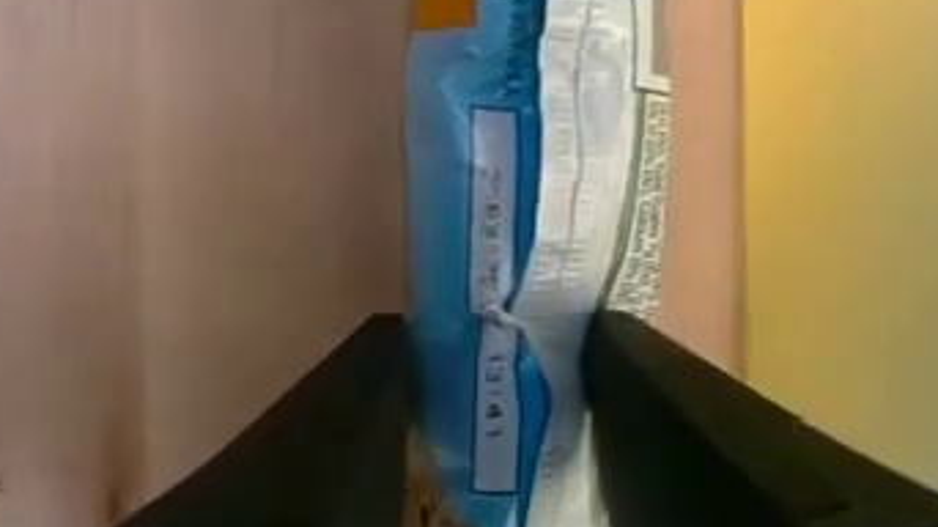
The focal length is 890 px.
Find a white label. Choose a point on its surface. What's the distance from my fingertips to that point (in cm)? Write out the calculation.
Where the fingertips would meet: pixel (498, 344), depth ≈ 10.9 cm
White label: pixel (497, 388), depth ≈ 9.1 cm
Forward = object depth − fingertip depth = 9.1 − 10.9 = -1.8 cm
Right of the fingertips ≈ -0.2 cm
Down from the fingertips ≈ 0.2 cm
Distance = √(forward² + right² + down²) = √((-1.8)² + (-0.2)² + 0.2²) = 1.8 cm
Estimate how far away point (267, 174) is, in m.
0.110
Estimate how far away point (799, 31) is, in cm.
12.9
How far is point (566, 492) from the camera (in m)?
0.096
